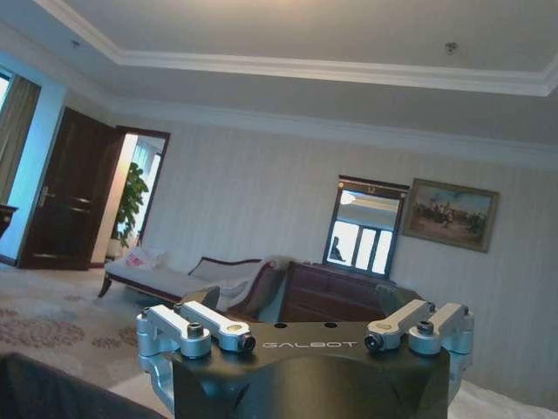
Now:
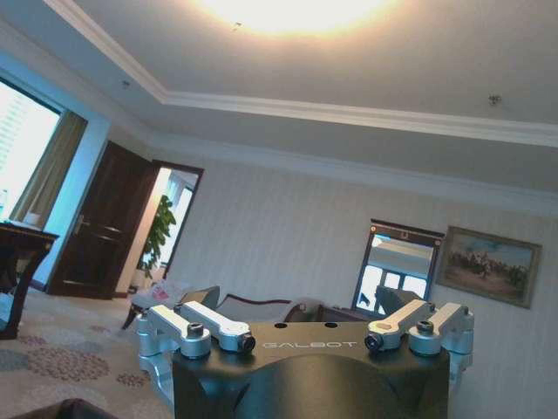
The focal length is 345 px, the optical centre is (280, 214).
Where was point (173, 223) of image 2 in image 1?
[146, 190]
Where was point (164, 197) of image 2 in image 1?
[133, 165]
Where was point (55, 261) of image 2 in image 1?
[23, 235]
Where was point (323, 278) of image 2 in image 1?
[294, 235]
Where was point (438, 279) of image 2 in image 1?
[404, 230]
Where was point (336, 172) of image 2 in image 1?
[303, 130]
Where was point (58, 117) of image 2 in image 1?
[8, 83]
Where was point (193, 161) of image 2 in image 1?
[158, 126]
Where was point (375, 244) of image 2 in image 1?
[343, 200]
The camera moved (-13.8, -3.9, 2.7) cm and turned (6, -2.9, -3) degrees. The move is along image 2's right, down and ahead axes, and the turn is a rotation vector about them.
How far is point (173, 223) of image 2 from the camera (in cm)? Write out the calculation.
Same point in image 1: (146, 190)
Lens distortion: small
With the camera's turn undone = (146, 190) rotated by (-6, 2.9, 3) degrees = (167, 220)
Shift in x = 167 - 173 = -6 px, too small to triangulate
Depth by eye ≈ 496.2 cm
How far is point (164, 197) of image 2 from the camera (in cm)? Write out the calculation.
Same point in image 1: (133, 165)
Lens distortion: small
With the camera's turn undone = (133, 165) rotated by (-6, 2.9, 3) degrees = (156, 195)
Shift in x = 156 - 164 = -8 px, too small to triangulate
Depth by eye ≈ 517.5 cm
